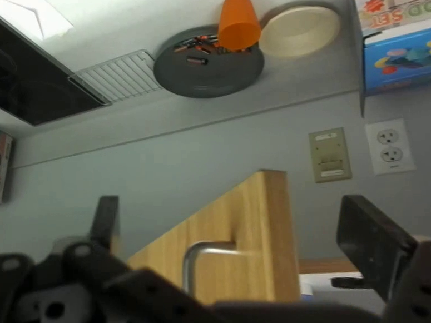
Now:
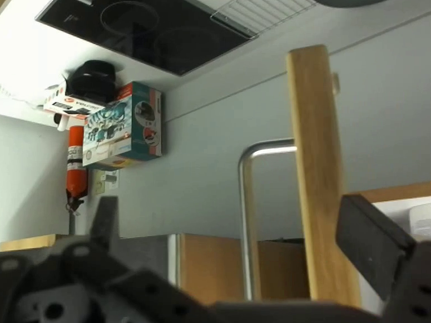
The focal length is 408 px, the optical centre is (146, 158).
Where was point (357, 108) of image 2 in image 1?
[185, 185]
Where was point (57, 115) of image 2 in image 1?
out of view
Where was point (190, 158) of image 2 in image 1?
[31, 210]
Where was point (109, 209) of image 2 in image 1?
on the gripper
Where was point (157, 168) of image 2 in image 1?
out of view
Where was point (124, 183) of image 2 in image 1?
out of view
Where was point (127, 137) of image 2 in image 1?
out of view
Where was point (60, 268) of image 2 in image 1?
on the gripper
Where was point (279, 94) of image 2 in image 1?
[123, 160]
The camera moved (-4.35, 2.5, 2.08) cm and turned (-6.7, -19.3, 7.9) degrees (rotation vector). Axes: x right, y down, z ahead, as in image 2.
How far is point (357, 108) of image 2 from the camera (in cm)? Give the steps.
Same point in image 1: (185, 185)
Lens distortion: small
With the camera's turn undone = (185, 185) rotated by (6.7, 19.3, -7.9) degrees = (334, 121)
Shift in x = 334 - 357 = -23 px
Pixels from centre = 334 - 146 = 188 px
Depth = (focal length * move right - pixels from centre * move ahead) / shift = (408 * (-4.35) - 188 * 2.08) / (-23) = (-1774.8 - 391.04) / (-23) = -2165.84 / (-23) = 94.2 cm
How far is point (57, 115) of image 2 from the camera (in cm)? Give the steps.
Same point in image 1: out of view, so can't triangulate
Depth ≈ 154.0 cm
